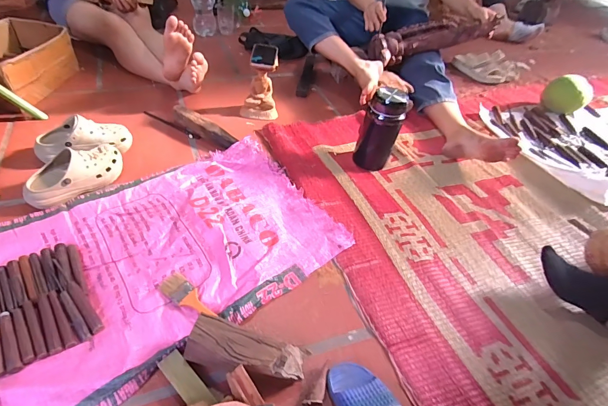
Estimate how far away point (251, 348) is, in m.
0.55
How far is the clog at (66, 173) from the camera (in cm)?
83.5
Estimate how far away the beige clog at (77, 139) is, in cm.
91.6
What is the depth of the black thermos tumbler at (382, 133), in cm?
91.7
